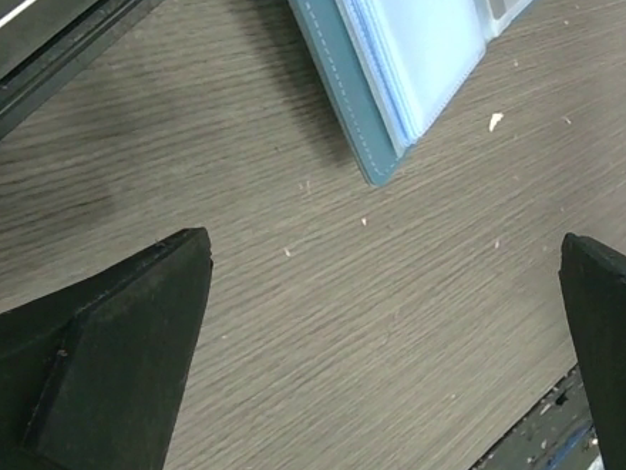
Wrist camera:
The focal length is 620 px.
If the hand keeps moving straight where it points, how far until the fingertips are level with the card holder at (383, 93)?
~55 mm
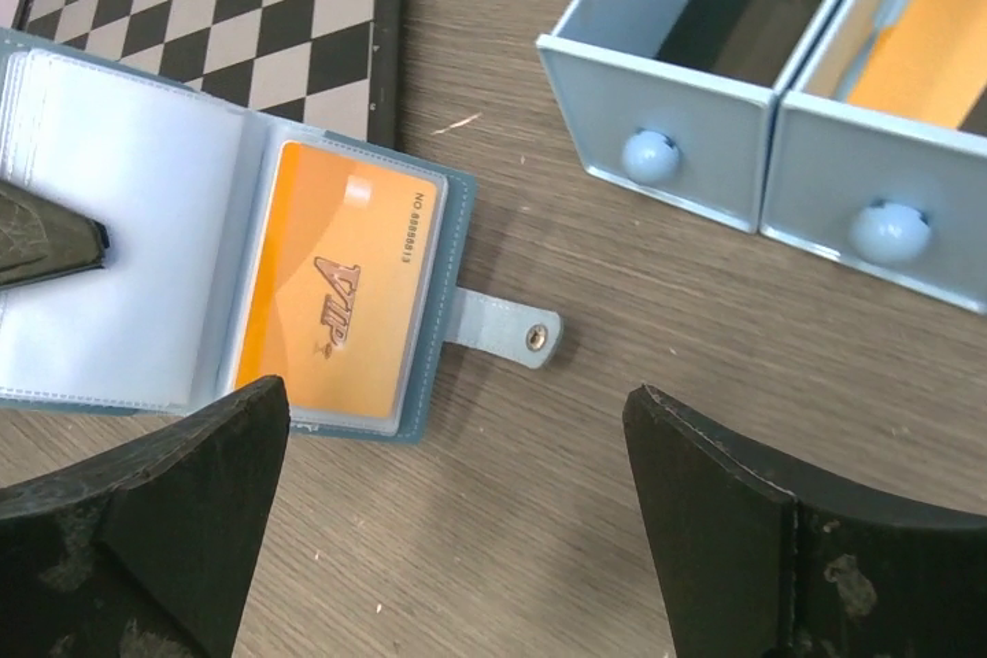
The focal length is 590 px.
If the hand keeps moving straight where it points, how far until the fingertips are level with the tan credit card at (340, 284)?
~57 mm
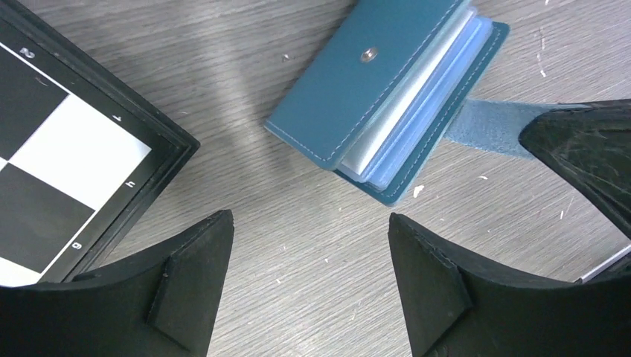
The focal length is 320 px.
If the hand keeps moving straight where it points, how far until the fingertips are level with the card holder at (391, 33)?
~67 mm
